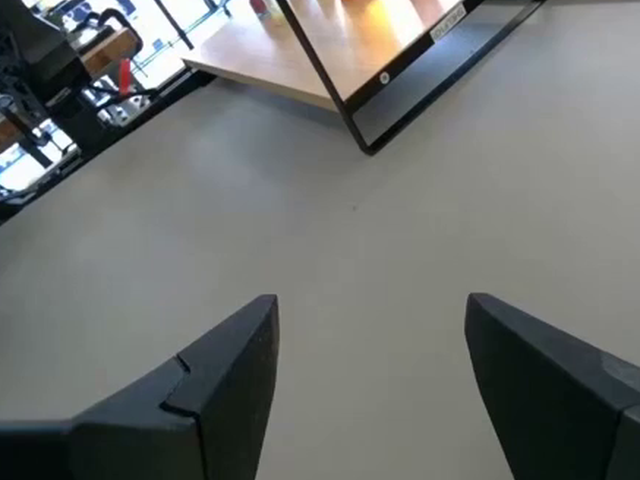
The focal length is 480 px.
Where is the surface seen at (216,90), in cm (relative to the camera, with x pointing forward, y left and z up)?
(55.6, 11.6, 16.8)

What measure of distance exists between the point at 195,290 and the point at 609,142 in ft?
0.81

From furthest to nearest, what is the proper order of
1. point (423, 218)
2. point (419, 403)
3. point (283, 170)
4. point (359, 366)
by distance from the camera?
point (283, 170), point (423, 218), point (359, 366), point (419, 403)

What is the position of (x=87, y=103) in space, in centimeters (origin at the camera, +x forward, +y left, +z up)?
(59.1, 27.4, 16.1)

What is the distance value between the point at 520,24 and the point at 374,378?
0.877ft

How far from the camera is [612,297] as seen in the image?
17.0 cm

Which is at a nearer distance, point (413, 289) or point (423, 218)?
point (413, 289)

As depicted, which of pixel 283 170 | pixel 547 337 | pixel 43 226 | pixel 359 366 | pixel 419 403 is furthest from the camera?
pixel 43 226

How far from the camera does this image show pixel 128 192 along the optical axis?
469 mm

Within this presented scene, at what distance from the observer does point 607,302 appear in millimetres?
170

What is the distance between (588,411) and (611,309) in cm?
12.2

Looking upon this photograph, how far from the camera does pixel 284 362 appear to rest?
0.23 metres

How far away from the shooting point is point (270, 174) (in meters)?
0.37

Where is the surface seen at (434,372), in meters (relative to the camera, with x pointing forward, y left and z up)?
(0.188, -0.045, -0.052)

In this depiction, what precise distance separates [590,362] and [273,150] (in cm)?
34.1

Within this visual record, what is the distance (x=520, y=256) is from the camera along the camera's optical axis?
0.20 meters

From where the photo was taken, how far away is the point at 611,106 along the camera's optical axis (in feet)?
0.77

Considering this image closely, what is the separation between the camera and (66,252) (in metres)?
0.45

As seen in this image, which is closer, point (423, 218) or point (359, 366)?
point (359, 366)

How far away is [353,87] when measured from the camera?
29.2 cm

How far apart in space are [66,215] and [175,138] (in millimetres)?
132

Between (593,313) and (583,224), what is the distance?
0.04 metres

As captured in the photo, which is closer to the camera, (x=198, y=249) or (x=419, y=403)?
(x=419, y=403)
